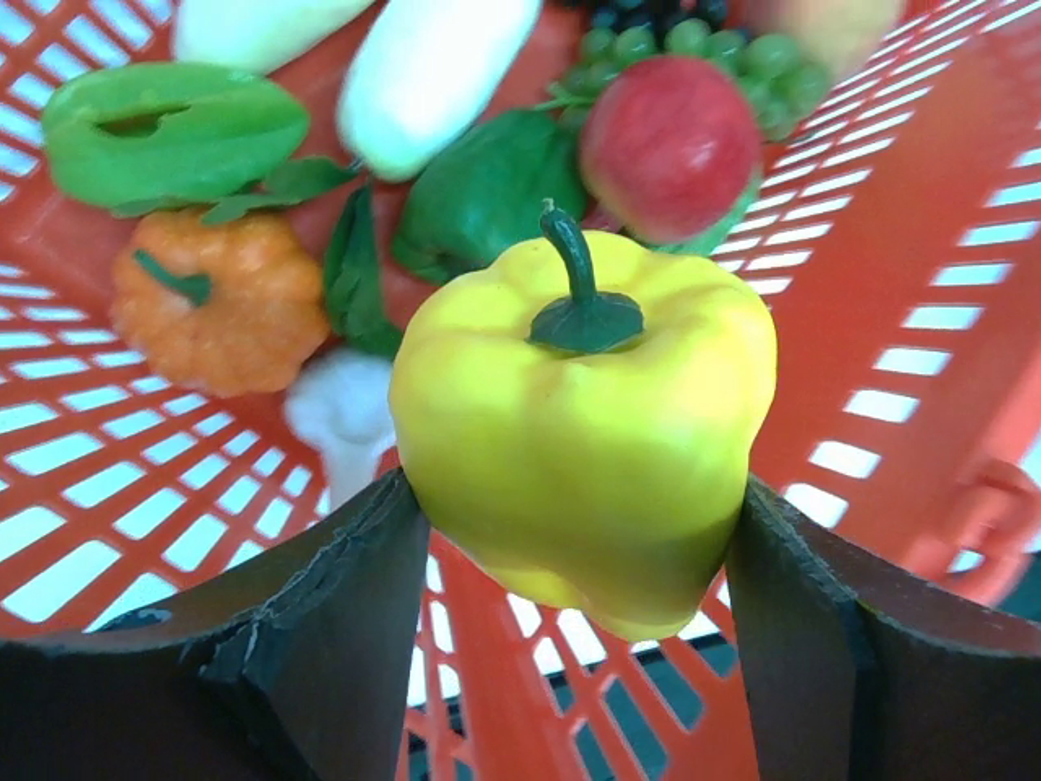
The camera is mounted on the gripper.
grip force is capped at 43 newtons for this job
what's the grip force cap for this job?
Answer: the grip force is capped at 43 newtons.
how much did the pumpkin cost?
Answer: can't tell from the photo
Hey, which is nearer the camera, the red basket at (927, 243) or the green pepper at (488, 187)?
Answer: red basket
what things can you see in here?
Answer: there's a yellow pepper, a small orange pumpkin, green peppers, a round red fruit, green grapes and some long pale vegetables in a red basket.
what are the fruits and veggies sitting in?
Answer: a plastic basket with slotted sides
